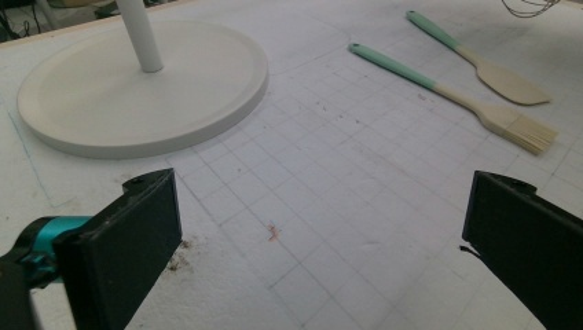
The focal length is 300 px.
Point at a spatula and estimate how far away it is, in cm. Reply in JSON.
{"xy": [505, 81], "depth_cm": 28.5}
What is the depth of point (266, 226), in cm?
17.6
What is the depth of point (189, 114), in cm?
22.6
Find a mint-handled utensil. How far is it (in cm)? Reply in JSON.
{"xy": [509, 124], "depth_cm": 23.3}
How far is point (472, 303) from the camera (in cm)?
14.8
